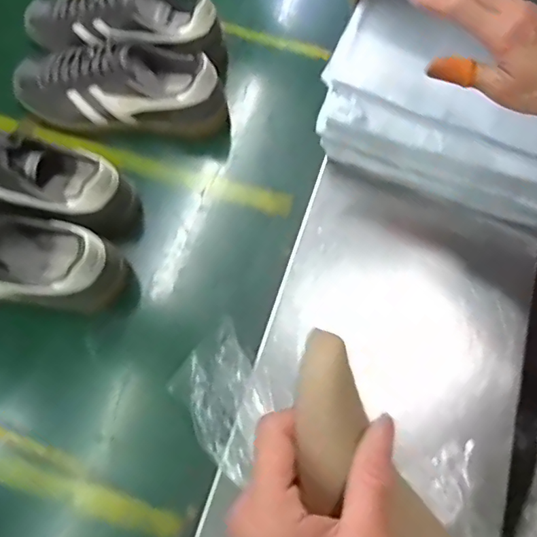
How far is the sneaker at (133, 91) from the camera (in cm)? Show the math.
Opposite edges: (12, 87), (226, 95)
Actual size across the line of sight ≈ 26.3 cm
Apparent size = √((226 - 12)² + (95 - 87)²) = 214 px
Focal length ≈ 510 px
Distance = focal length × actual size / apparent size = 510 × 26.3 / 214 = 62.7 cm
